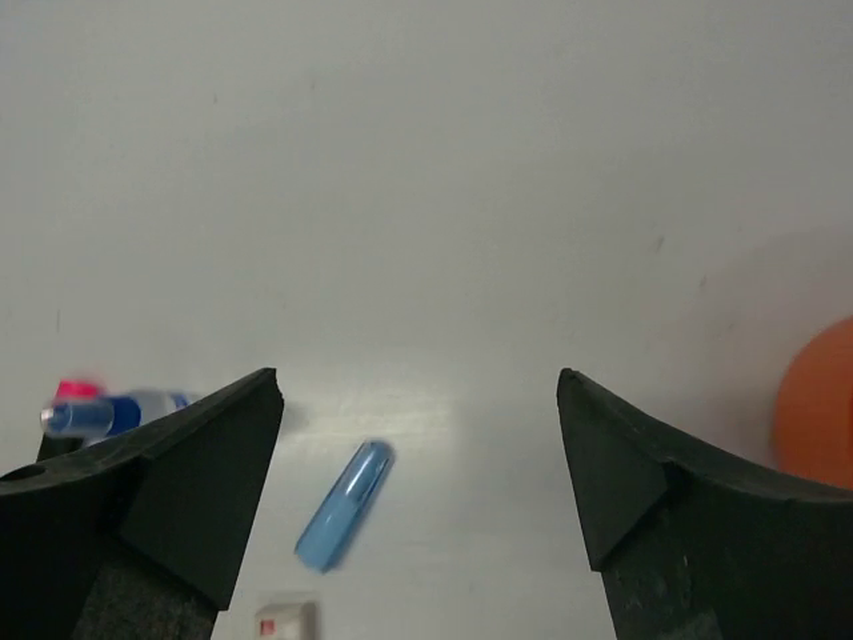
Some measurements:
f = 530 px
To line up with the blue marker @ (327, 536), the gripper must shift left.
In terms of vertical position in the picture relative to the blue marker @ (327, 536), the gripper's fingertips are further up.
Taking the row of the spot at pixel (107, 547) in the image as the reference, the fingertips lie above it.
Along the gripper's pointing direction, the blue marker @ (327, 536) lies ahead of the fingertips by 2.0 cm.
